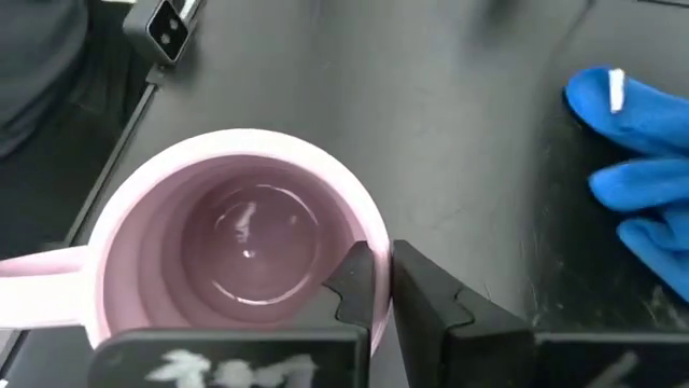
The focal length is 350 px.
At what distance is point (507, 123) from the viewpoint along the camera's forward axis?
0.32 meters

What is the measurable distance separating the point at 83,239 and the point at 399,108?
1.004 ft

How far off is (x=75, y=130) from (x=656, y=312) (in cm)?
78.7

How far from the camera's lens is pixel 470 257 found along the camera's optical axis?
281 millimetres

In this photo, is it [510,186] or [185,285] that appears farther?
[510,186]

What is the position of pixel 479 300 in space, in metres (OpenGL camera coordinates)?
(0.026, -0.020, -0.066)

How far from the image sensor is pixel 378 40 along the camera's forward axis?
1.181 ft

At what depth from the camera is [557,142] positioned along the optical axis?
1.023 ft

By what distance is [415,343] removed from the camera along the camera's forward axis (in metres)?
0.07

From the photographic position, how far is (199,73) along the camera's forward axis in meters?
0.36

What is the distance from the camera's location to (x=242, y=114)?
33.7 cm

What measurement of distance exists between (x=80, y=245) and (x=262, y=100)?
8.07 inches

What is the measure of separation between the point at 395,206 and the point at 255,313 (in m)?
0.17

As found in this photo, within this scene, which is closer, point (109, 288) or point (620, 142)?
point (109, 288)

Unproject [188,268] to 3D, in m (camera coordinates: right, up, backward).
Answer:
(-0.065, -0.030, -0.144)

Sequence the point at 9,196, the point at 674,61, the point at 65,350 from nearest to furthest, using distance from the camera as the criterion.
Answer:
the point at 65,350 → the point at 674,61 → the point at 9,196

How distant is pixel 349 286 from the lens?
73mm
